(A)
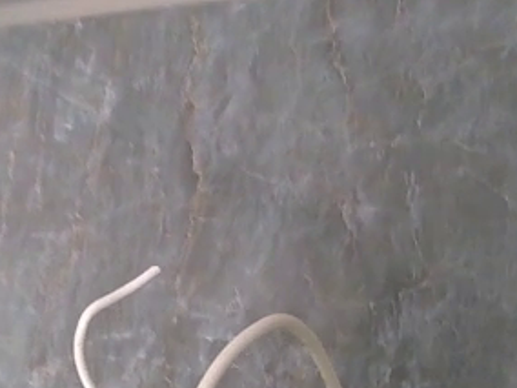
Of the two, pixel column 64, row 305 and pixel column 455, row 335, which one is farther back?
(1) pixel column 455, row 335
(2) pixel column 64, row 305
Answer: (2)
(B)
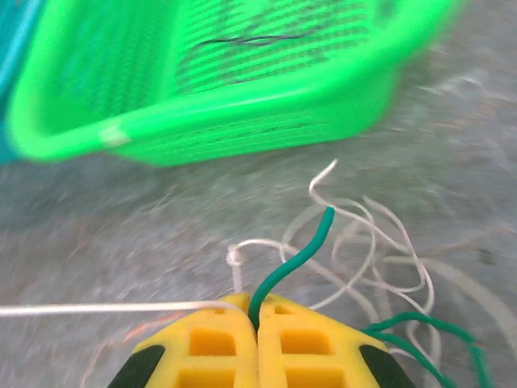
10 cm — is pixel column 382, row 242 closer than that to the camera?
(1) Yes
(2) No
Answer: (2)
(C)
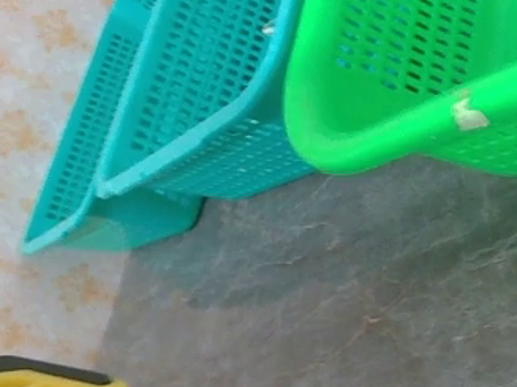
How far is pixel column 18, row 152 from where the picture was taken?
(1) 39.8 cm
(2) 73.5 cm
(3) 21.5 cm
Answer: (2)
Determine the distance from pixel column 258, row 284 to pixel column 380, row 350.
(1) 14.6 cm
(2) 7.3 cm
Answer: (1)
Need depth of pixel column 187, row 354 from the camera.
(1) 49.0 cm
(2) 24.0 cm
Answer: (1)
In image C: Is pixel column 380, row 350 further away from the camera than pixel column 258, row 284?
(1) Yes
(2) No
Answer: (2)
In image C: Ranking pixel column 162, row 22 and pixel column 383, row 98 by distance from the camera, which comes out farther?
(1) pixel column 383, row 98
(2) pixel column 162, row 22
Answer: (2)
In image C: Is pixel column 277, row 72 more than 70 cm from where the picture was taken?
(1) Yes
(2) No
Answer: (2)
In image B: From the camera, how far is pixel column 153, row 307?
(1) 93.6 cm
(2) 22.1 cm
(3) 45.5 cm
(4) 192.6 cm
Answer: (2)
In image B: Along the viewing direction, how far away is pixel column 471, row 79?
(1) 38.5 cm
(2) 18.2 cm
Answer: (2)
